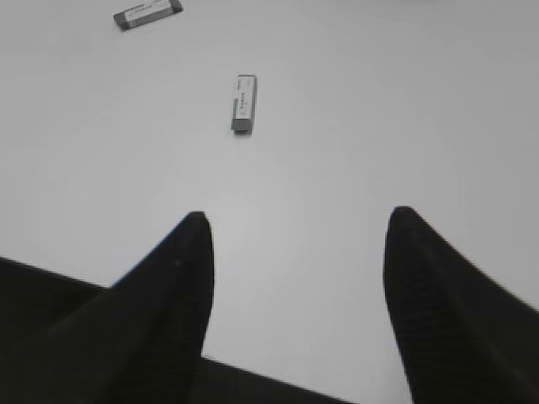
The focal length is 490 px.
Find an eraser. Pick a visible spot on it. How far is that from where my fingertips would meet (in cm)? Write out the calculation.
Where the fingertips would meet: pixel (301, 248), depth ~ 12.1 cm
Eraser: pixel (162, 8), depth ~ 47.2 cm
Ahead = object depth - fingertip depth = 47.2 - 12.1 = 35.1 cm
Right of the fingertips ~ -13.6 cm
Down from the fingertips ~ -15.7 cm
Total distance = sqrt(ahead**2 + right**2 + down**2) = sqrt(35.1**2 + (-13.6)**2 + (-15.7)**2) = 40.8 cm
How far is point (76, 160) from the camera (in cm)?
39.7
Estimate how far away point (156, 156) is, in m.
0.398
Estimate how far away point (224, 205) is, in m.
0.374
